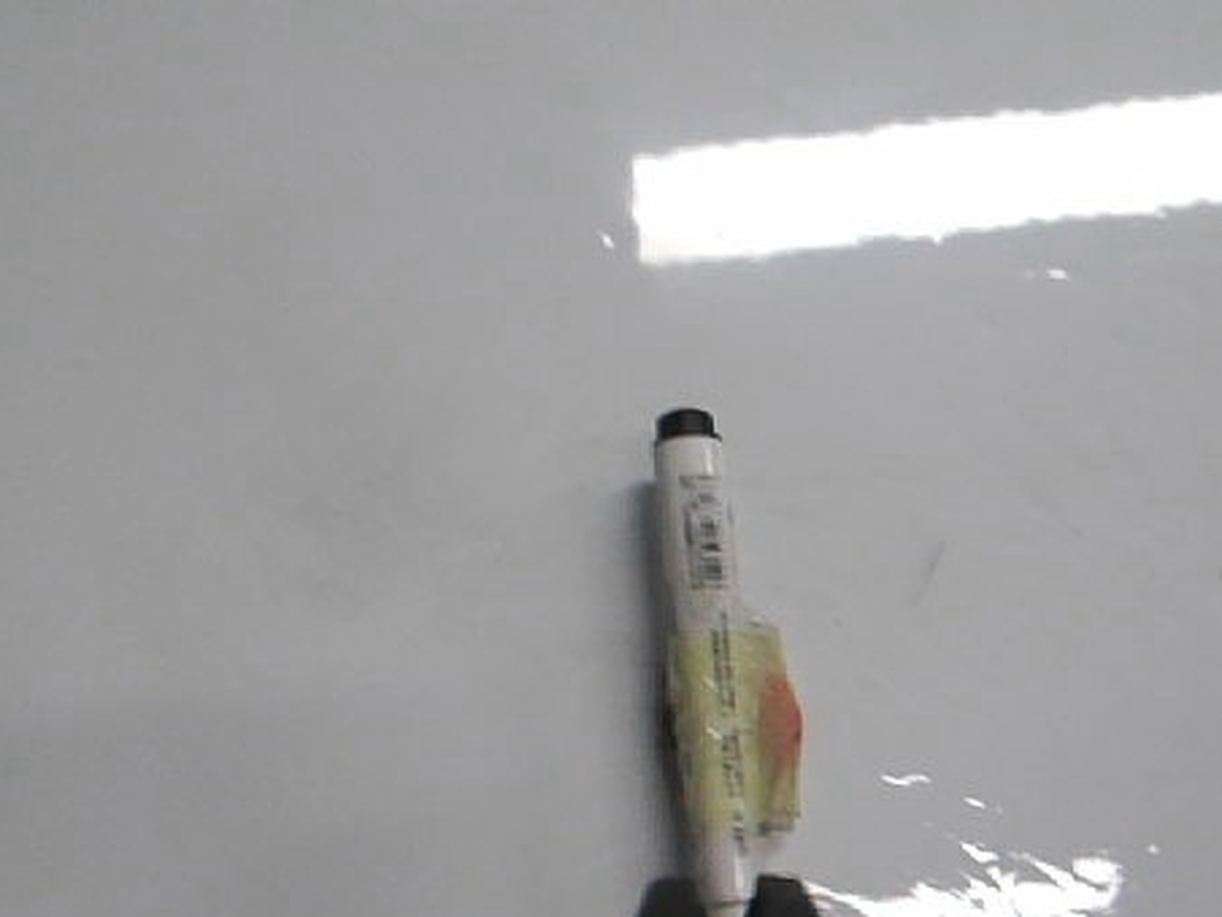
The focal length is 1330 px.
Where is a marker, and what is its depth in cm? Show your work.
Location: (736, 715)
Edges: (667, 679), (783, 663)
Size in the image = √((783 - 667)² + (679 - 663)²) = 117 px
Real size ≈ 2.7 cm
Distance = focal length · real size / size in the image = 1330 · 2.7 / 117 = 30.7 cm
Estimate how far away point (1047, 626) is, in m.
0.318
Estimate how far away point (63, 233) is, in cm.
31.3
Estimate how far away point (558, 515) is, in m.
0.312
